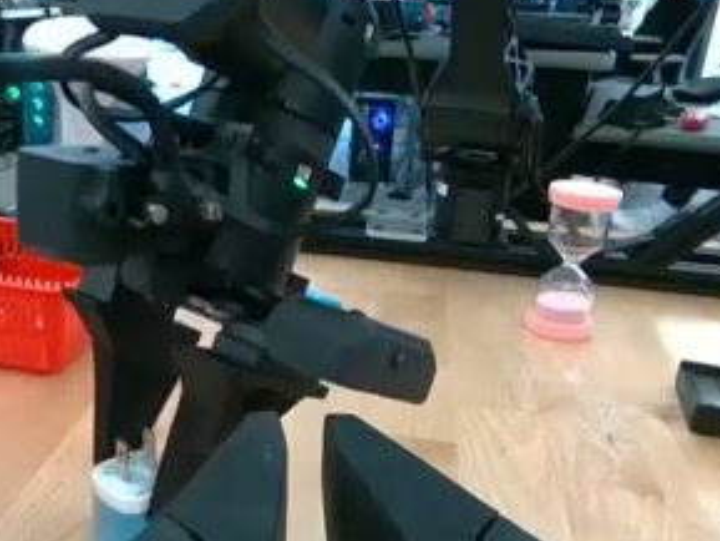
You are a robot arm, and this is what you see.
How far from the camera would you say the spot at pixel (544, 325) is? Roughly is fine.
56 centimetres

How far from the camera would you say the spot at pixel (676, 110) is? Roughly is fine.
107 centimetres

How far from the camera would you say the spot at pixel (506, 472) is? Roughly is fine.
39 centimetres

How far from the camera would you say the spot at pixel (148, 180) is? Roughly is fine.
24 centimetres

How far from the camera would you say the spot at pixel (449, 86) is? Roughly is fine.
64 centimetres

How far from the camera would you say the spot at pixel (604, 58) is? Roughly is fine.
107 centimetres

